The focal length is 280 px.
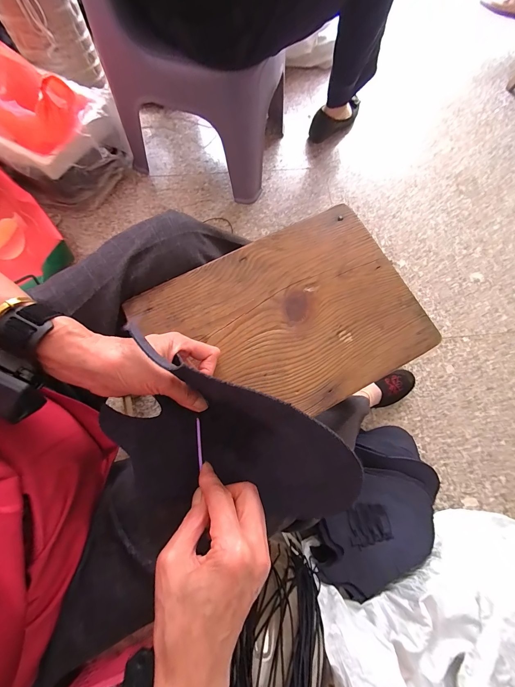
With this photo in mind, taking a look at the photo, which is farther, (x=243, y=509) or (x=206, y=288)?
(x=206, y=288)

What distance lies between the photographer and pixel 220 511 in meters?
0.223

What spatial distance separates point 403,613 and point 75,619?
1.574ft

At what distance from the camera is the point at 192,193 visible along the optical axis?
2.893 feet

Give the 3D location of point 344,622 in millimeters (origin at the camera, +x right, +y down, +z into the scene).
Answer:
(128, 412, 420)

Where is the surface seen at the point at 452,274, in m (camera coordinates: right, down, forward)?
(0.582, -0.206, 0.850)

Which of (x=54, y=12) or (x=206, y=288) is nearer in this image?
(x=206, y=288)

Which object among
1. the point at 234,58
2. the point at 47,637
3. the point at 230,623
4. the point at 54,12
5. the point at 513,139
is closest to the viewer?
the point at 230,623

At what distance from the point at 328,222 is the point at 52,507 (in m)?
0.446

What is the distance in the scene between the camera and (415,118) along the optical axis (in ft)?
3.378

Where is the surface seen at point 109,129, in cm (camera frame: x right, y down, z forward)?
(-39.5, -57.1, 75.7)

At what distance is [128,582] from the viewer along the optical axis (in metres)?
0.286

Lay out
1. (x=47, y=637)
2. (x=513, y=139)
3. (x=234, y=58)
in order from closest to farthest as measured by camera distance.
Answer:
1. (x=47, y=637)
2. (x=234, y=58)
3. (x=513, y=139)

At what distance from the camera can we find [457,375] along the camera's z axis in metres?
0.775

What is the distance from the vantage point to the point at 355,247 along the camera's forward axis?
0.386 meters

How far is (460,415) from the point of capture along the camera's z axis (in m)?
0.745

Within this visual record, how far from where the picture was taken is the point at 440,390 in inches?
30.05

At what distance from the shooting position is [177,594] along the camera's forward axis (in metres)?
0.196

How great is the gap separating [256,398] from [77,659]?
325mm

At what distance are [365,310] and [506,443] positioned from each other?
69.1 cm

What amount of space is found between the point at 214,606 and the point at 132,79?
93.8 cm

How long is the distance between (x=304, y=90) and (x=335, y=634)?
145.6cm
